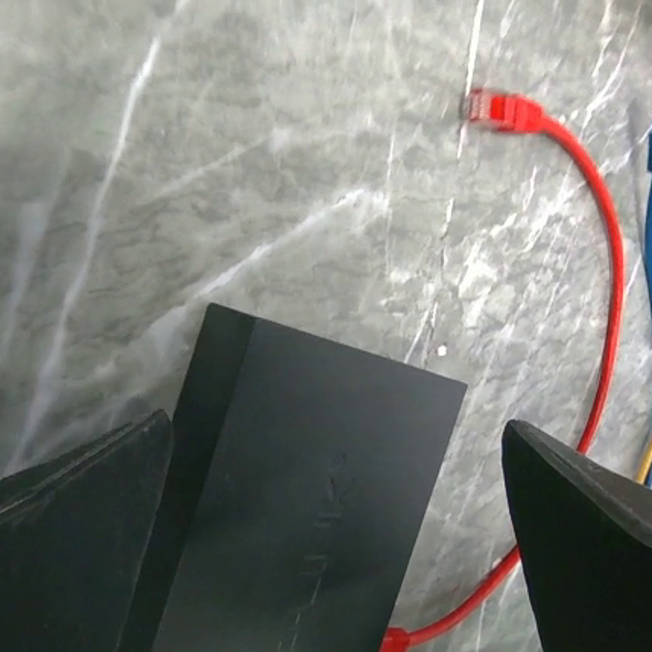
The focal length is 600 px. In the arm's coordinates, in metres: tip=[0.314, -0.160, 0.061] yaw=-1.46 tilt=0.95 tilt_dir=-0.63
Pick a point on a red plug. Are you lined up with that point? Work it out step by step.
Red plug: at (502, 111)
Spot straight below the gripper: (280, 409)
Offset right in the picture ≈ 0.113 m
Offset up in the picture ≈ 0.091 m
Picture right, in the arm's axes = (cos(yaw), sin(yaw)) = (cos(-1.46), sin(-1.46)) = (0.111, -0.994)
Picture up, in the arm's axes = (-sin(yaw), cos(yaw)) = (0.994, 0.111)
Move = offset right × picture right + offset up × picture up = 0.113 × (0.111, -0.994) + 0.091 × (0.994, 0.111) = (0.103, -0.102) m
Goal = tip + move = (0.314, -0.160) + (0.103, -0.102) = (0.417, -0.262) m
Distance to move = √(0.103² + (-0.102)²) = 0.145 m
Lined up (within 0.02 m)? 0.145 ≥ 0.02, so no
